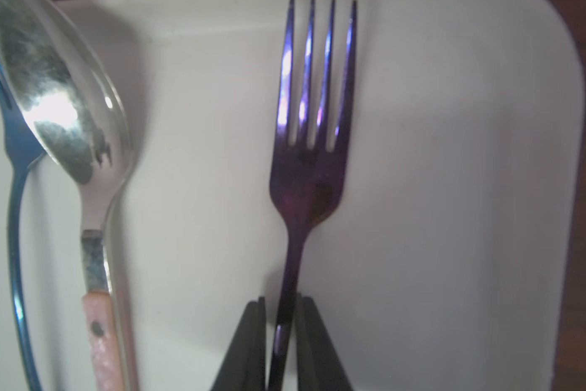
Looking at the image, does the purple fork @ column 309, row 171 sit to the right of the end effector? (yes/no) Yes
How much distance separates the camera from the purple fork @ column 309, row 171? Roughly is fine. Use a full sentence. Seen from the camera, the purple fork @ column 309, row 171 lies at a depth of 88 mm.
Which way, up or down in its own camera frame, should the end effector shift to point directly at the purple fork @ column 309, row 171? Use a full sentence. Aiming the end effector at the purple fork @ column 309, row 171 requires, in the camera image, a move up.
